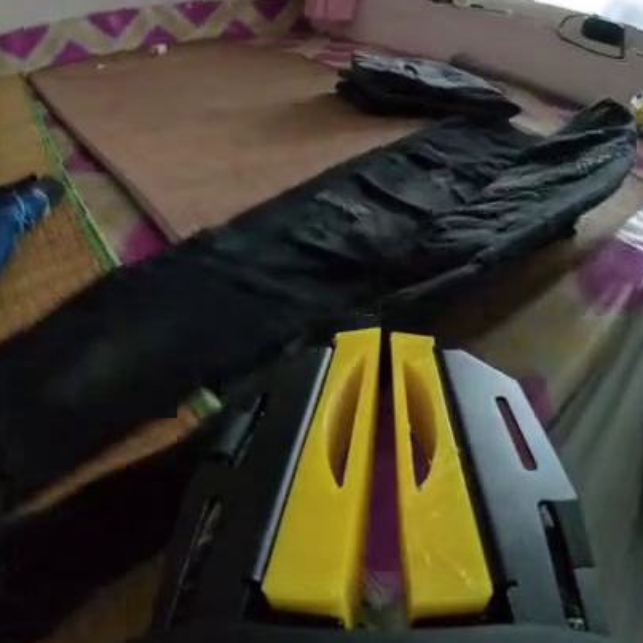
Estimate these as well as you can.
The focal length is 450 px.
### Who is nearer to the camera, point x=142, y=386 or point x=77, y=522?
Point x=77, y=522

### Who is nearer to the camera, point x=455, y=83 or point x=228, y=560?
Point x=228, y=560

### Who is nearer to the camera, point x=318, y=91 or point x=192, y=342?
Point x=192, y=342

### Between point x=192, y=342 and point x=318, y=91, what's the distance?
Approx. 99.7 cm

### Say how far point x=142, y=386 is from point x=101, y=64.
Approx. 178.2 cm

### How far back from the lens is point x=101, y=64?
Approx. 155.1 cm

